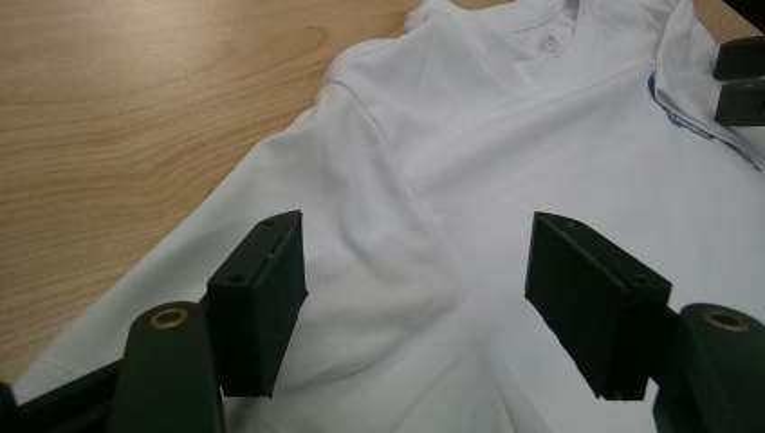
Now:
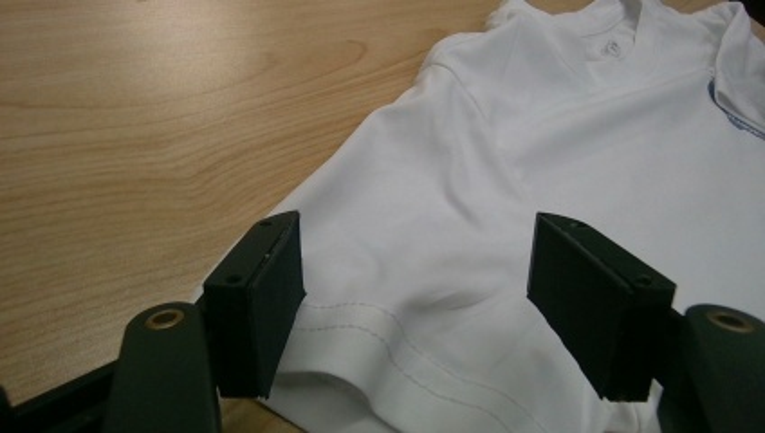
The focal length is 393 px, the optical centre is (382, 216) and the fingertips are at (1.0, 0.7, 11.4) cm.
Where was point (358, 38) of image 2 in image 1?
[318, 24]
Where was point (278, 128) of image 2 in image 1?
[237, 120]
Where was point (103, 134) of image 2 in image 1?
[53, 131]
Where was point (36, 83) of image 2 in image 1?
out of view
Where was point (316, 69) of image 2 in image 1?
[275, 57]
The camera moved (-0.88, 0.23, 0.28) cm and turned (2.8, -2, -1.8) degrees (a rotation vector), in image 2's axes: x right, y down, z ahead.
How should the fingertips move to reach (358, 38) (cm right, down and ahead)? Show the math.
Same point in image 1: (318, 24)
Lens distortion: small
Without the rotation = (318, 24) rotated by (-2.8, 2, 1.8) degrees = (339, 46)
Disparity in x = 339 - 358 = -19 px
Pixels from centre = 339 - 382 = -43 px
Depth = (focal length * move right - pixels from centre * move ahead) / disparity = (393 * (-0.88) - (-43) * 0.28) / (-19) = (-345.84 - (-12.04)) / (-19) = -333.8 / (-19) = 17.6 cm
Right of the camera = (x - centre x) * depth / focal length = (358 - 382) * 17.6 / 393 = -1.1 cm
Down from the camera = (y - centre y) * depth / focal length = (38 - 216) * 17.6 / 393 = -8.0 cm
From the fingertips = (right, down, depth) - fingertips = (-1.1, -8.0, 17.6) - (1.0, 0.7, 11.4) = (-2.1, -8.7, 6.2) cm
Between the fingers? no
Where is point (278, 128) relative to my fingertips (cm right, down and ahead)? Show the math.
Same point in image 1: (237, 120)
Lens distortion: small
Without the rotation = (237, 120) rotated by (-2.8, 2, 1.8) degrees = (257, 137)
Disparity in x = 257 - 278 = -21 px
Pixels from centre = 257 - 382 = -125 px
Depth = (focal length * move right - pixels from centre * move ahead) / disparity = (393 * (-0.88) - (-125) * 0.28) / (-21) = (-345.84 - (-35)) / (-21) = -310.84 / (-21) = 14.8 cm
Right of the camera = (x - centre x) * depth / focal length = (278 - 382) * 14.8 / 393 = -3.9 cm
Down from the camera = (y - centre y) * depth / focal length = (128 - 216) * 14.8 / 393 = -3.3 cm
From the fingertips = (right, down, depth) - fingertips = (-3.9, -3.3, 14.8) - (1.0, 0.7, 11.4) = (-4.9, -4.0, 3.4) cm
Between the fingers? no
